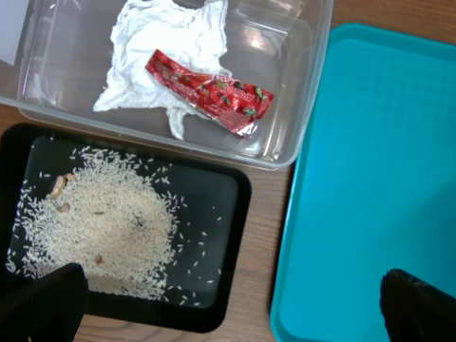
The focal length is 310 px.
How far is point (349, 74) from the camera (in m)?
0.390
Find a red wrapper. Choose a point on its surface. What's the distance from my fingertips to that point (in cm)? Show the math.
Where the fingertips would meet: pixel (232, 281), depth ≈ 9.5 cm
Red wrapper: pixel (233, 101), depth ≈ 33.8 cm
Forward = object depth − fingertip depth = 33.8 − 9.5 = 24.3 cm
Right of the fingertips ≈ -0.2 cm
Down from the fingertips ≈ -11.1 cm
Straight-line distance = √(forward² + right² + down²) = √(24.3² + (-0.2)² + (-11.1)²) = 26.7 cm
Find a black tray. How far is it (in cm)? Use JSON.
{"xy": [214, 186], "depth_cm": 37.5}
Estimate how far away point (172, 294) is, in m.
0.371
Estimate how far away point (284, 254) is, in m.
0.379
